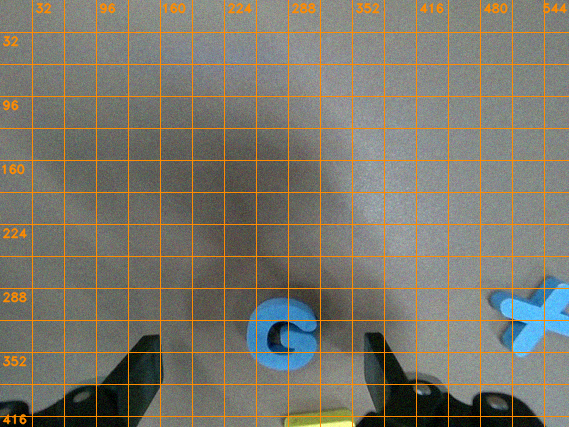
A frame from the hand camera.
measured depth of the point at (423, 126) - 14.0 cm
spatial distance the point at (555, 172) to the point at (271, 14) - 13.3 cm
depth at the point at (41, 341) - 15.6 cm
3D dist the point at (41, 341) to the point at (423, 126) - 19.3 cm
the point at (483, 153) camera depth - 14.1 cm
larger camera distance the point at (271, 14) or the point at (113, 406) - the point at (271, 14)
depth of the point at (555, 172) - 14.2 cm
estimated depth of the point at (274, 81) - 13.8 cm
